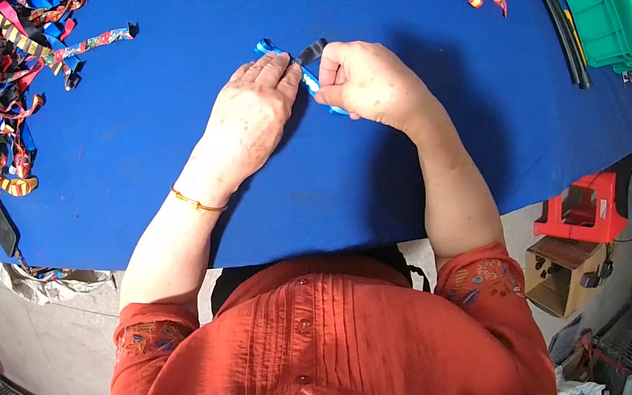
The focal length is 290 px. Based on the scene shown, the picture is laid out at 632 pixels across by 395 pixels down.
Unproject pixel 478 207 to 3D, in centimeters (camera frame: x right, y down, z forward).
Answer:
(18.4, 1.5, 29.3)

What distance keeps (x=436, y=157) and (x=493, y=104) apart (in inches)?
7.53

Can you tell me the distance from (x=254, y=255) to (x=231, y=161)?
0.148 m

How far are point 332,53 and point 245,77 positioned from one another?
0.097m

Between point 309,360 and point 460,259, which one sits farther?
point 460,259

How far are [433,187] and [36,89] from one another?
61.6cm

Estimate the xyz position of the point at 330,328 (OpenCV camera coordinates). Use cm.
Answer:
(1.8, 12.4, 25.8)

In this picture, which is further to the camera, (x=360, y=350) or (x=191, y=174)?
(x=191, y=174)

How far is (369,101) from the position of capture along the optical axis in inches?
10.11

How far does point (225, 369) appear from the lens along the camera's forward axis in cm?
20.9

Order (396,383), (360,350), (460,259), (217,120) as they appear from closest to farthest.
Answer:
(396,383)
(360,350)
(217,120)
(460,259)

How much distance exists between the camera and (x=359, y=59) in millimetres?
253

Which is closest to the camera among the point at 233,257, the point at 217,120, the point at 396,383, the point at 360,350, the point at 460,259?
the point at 396,383

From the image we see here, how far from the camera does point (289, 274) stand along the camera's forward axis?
429mm

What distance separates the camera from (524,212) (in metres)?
1.217

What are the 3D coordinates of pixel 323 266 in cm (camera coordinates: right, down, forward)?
(1.4, 10.7, 44.3)

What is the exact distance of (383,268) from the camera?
1.522ft

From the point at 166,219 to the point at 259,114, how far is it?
0.489 feet

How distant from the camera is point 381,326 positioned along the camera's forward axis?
0.786ft

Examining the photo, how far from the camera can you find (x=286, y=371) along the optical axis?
0.224 metres

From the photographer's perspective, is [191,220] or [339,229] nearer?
[191,220]

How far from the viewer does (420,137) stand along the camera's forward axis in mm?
259

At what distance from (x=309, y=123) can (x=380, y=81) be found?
0.387 ft
